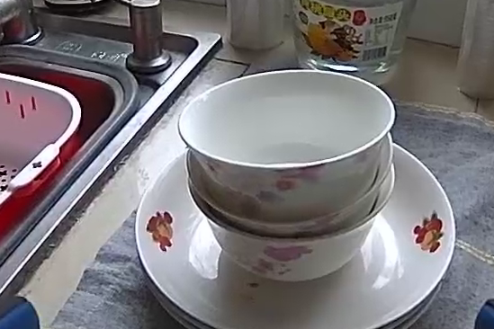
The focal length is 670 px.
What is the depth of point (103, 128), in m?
0.527
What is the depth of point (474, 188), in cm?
45.1
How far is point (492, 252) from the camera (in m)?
0.413
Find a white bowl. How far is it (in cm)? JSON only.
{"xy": [291, 144], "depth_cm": 36.6}
